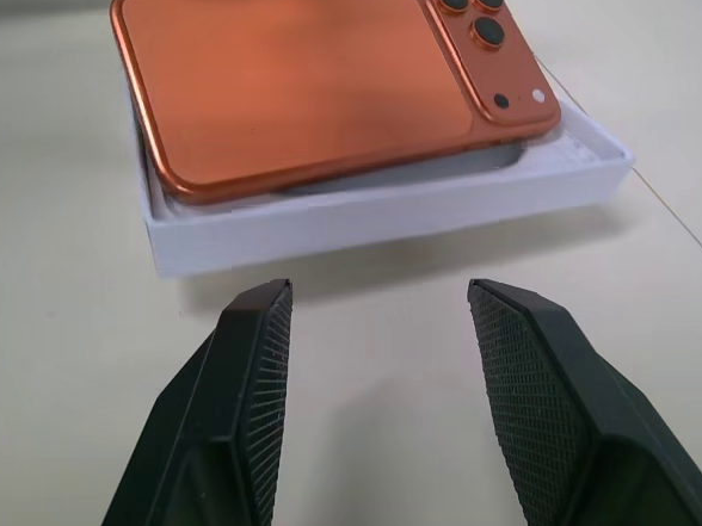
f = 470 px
Q: The spot at [574, 434] is how far from the camera (mm)? Answer in JSON.
A: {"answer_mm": 61}
Q: Okay, how far behind the spot at [451, 184] does the spot at [580, 197] sit (mm)? Answer in JSON.
A: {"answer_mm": 37}
Q: Find the depth of the spot at [454, 162]. (in mm) Answer in JSON.
A: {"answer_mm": 173}
Q: what depth is the spot at [454, 125] at
(in mm) Answer in JSON.
A: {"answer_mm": 162}
Q: At what distance from the camera does the spot at [513, 110] appear (mm)? Answer in JSON.
A: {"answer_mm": 172}
Q: How far back from the lens is the spot at [173, 296] (mm)? Answer in JSON.
A: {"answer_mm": 152}
Q: Quick check: how far is the spot at [451, 184] from the spot at [173, 296] (mm)? Answer in JSON.
A: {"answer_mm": 99}
